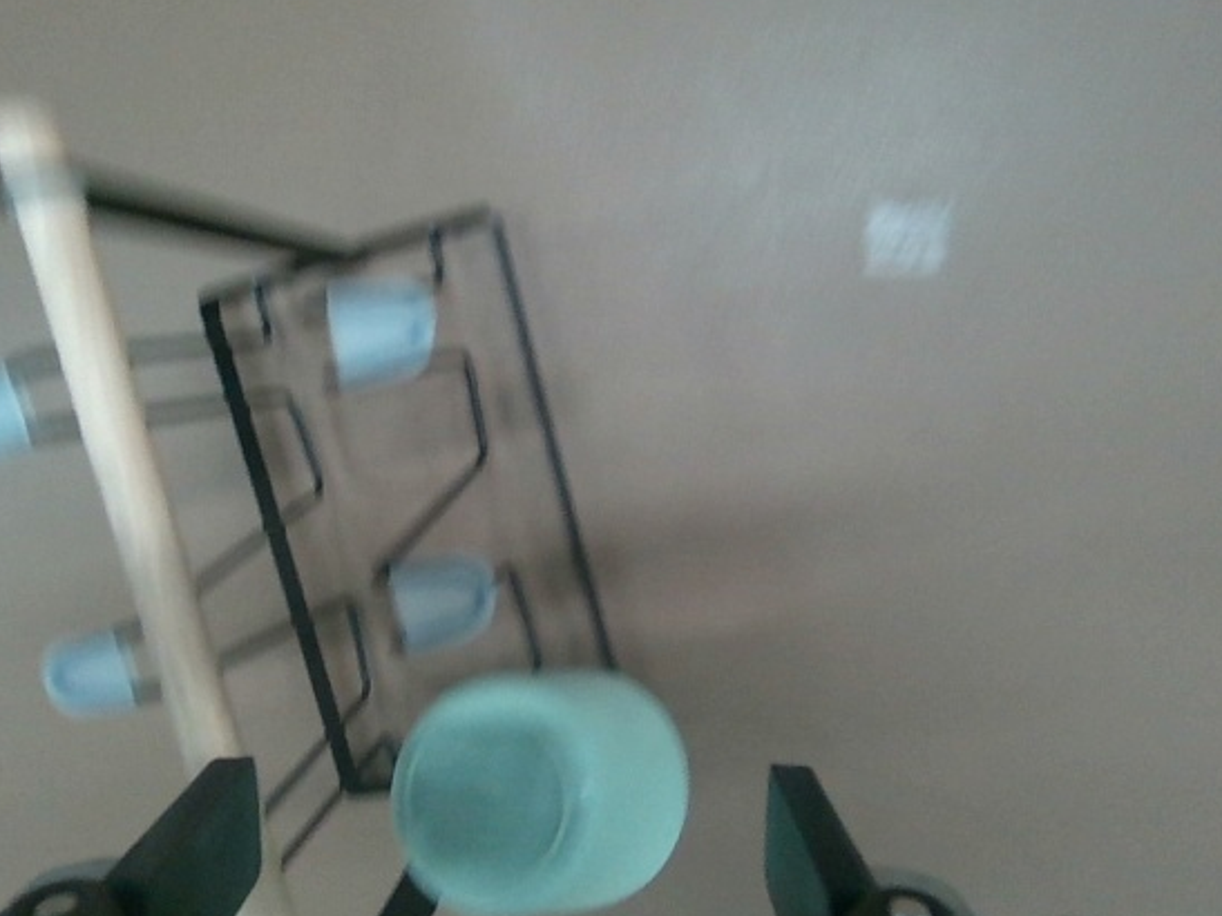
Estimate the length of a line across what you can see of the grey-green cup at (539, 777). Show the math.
Physical size ≈ 6.5 cm
Opposite edges: (531, 673), (551, 915)
Size in pixels = √((551 − 531)² + (915 − 673)²) = 243 px
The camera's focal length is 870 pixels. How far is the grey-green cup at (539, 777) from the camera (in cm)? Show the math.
Depth = focal length × physical size ÷ size in pixels = 870 × 6.5 ÷ 243 = 23.3 cm
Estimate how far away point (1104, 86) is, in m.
0.304
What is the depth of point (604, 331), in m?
0.344
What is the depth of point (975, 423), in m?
0.328
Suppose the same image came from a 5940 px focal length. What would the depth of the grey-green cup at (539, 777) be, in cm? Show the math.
Depth = focal length × physical size ÷ size in pixels = 5940 × 6.5 ÷ 243 = 158.9 cm
